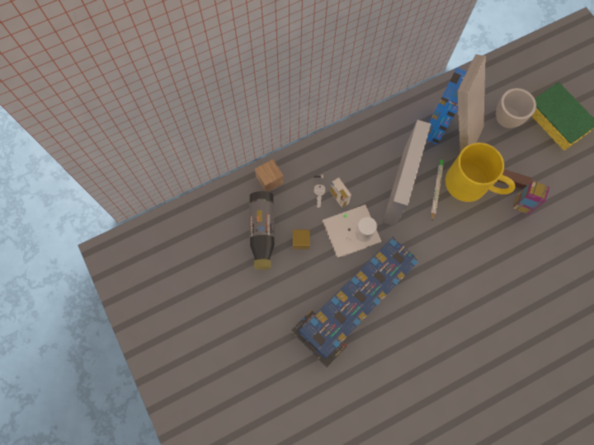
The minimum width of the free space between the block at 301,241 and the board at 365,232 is 3.2 centimeters.
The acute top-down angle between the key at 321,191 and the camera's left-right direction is 85°.
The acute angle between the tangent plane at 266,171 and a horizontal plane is 0°.
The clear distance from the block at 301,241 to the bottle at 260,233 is 3.4 centimeters.
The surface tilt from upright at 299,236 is 90°.
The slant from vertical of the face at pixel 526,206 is 0°.
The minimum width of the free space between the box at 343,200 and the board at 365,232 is 1.1 centimeters.
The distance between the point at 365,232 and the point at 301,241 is 11.6 centimeters.
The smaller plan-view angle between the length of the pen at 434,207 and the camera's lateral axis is 77°.
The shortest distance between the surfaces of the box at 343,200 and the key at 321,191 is 1.0 centimeters.
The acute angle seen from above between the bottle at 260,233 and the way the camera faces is 4°.
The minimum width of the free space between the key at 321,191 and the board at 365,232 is 2.7 centimeters.
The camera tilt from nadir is 17°.
